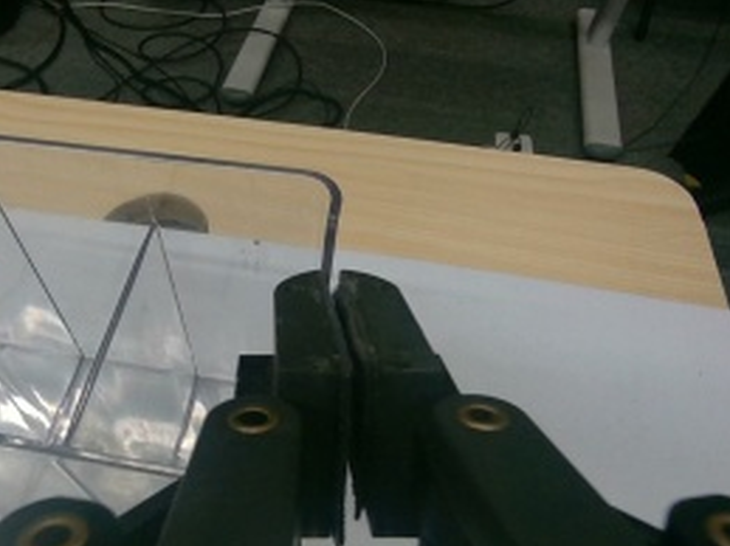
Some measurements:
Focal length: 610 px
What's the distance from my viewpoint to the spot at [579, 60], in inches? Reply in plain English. Along the camera's viewing axis, the spot at [579, 60] is 57.5 in out.
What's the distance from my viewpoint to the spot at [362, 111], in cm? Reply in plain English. From where the picture was taken, the spot at [362, 111] is about 133.3 cm away.
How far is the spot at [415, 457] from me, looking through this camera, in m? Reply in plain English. In camera coordinates, the spot at [415, 457] has a depth of 0.078 m.
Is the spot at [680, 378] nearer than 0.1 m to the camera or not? no
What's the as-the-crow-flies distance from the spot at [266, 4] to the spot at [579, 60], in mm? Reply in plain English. The estimated distance from the spot at [579, 60] to the spot at [266, 4] is 739 mm.
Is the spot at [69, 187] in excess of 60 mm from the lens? yes
